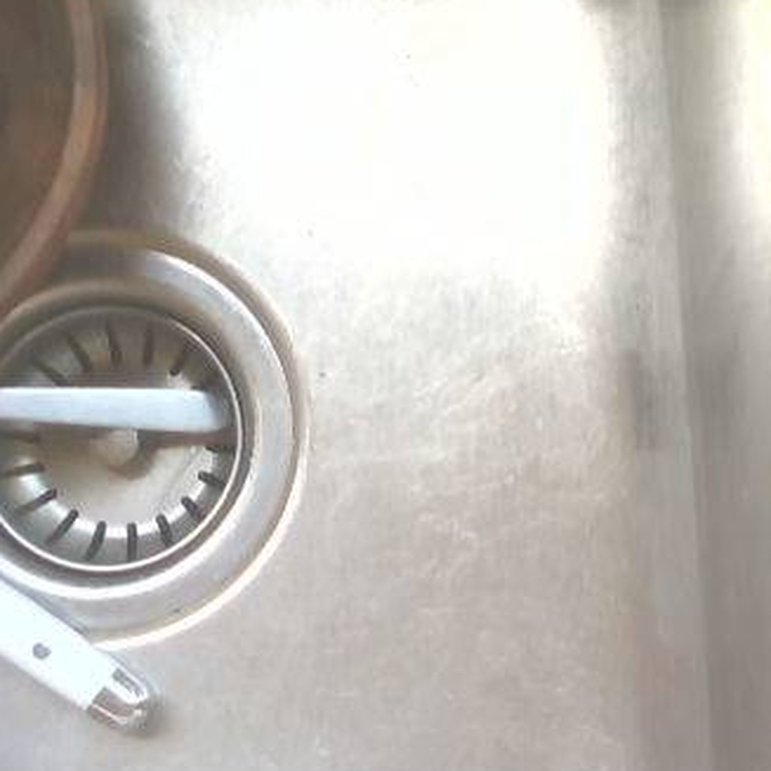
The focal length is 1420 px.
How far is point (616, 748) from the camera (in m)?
0.41
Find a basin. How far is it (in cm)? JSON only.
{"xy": [529, 116], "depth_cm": 41.8}
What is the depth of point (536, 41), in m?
0.42
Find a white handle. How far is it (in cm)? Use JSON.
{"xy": [36, 642], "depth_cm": 40.6}
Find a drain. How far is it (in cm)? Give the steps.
Location: (109, 501)
Opposite edges: (108, 307), (108, 574)
Size in the image = 574 - 307 = 267 px
Actual size ≈ 7.8 cm
Distance from the camera = focal length * actual size / size in the image = 1420 * 7.8 / 267 = 41.5 cm
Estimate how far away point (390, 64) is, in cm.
41.9
